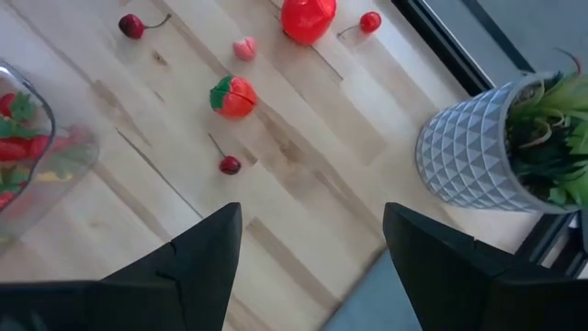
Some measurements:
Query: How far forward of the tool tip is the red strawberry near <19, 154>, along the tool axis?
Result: 15.7 centimetres
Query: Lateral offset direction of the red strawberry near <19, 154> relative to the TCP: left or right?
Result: Left
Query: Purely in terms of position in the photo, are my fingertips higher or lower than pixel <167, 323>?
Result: Higher
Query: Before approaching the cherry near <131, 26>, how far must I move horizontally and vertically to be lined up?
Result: 17.6 centimetres to the left, 8.1 centimetres up
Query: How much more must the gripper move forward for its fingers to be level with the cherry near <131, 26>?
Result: 23.9 centimetres
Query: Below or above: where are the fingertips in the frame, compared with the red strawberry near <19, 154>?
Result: Below
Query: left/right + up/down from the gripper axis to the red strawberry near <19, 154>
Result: 25.7 centimetres to the left, 3.0 centimetres down
